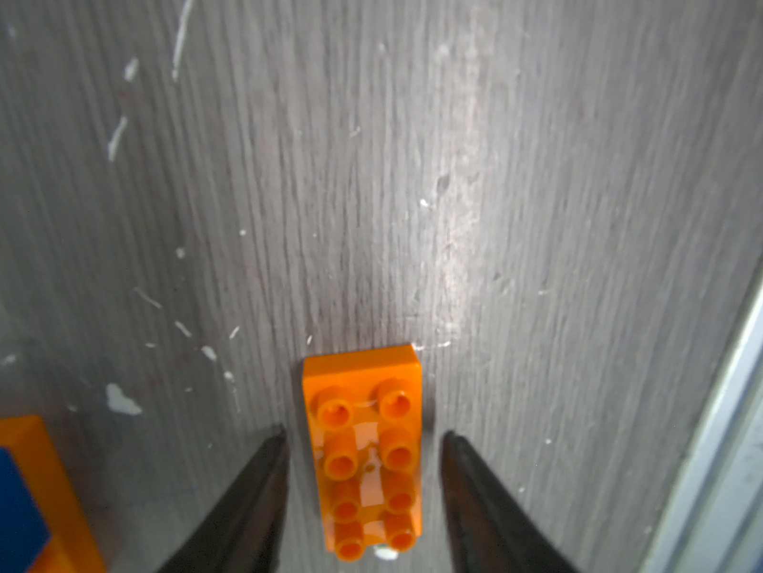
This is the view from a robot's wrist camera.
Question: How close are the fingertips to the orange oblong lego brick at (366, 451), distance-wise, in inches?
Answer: Roughly 0.3 in

